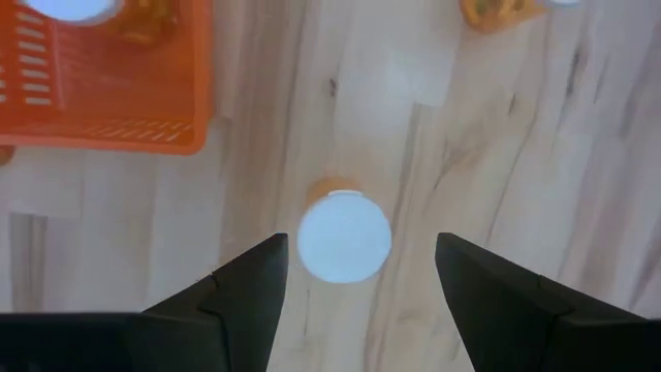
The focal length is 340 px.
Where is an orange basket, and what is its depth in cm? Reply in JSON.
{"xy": [114, 114], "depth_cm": 20.1}
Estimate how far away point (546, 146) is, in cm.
22.5
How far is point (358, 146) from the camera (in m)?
0.22
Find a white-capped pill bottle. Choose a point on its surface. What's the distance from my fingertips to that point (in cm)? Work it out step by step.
Where the fingertips would meet: at (364, 244), depth ≈ 10.9 cm
White-capped pill bottle: at (344, 240), depth ≈ 15.8 cm
Forward = object depth - fingertip depth = 15.8 - 10.9 = 4.9 cm
Right of the fingertips ≈ -0.5 cm
Down from the fingertips ≈ 0.6 cm
Total distance = sqrt(forward^2 + right^2 + down^2) = sqrt(4.9^2 + (-0.5)^2 + 0.6^2) = 5.0 cm
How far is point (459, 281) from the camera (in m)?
0.09
